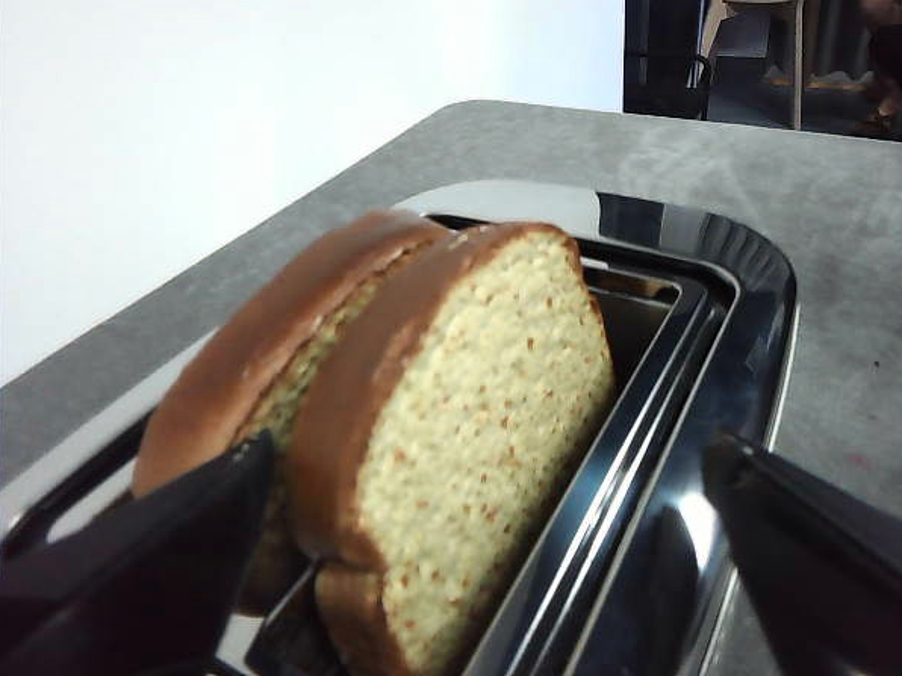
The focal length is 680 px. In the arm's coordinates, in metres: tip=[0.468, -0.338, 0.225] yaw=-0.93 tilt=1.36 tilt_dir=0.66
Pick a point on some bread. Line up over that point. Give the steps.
Bread: pixel (495, 403)
Spot straight below the gripper: (507, 551)
Gap right in the picture ≈ 0.000 m
Gap up in the picture ≈ 0.022 m
Picture right, in the arm's axes = (cos(yaw), sin(yaw)) = (cos(-0.93), sin(-0.93)) = (0.598, -0.802)
Picture up, in the arm's axes = (-sin(yaw), cos(yaw)) = (0.802, 0.598)
Move = gap right × picture right + gap up × picture up = 0.000 × (0.598, -0.802) + 0.022 × (0.802, 0.598) = (0.018, 0.013) m
New position = tip + move = (0.468, -0.338) + (0.018, 0.013) = (0.486, -0.325) m
Length of the move = √(0.018² + 0.013²) = 0.022 m
Lined up already (within 0.02 m)? 0.022 ≥ 0.02, so no
